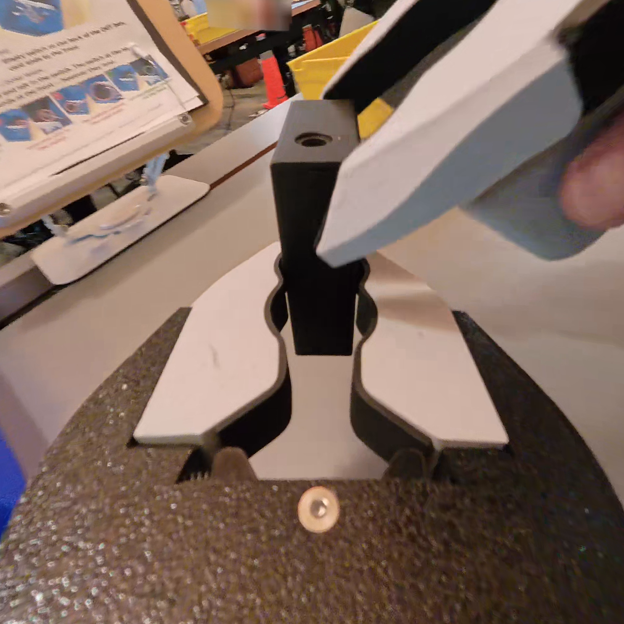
**How far back from the lens is pixel <278, 417>?**
76mm.

**distance camera pixel <162, 43>**
357mm.

**Are the camera and pixel <18, 51> separated by more than 660mm?**
No.

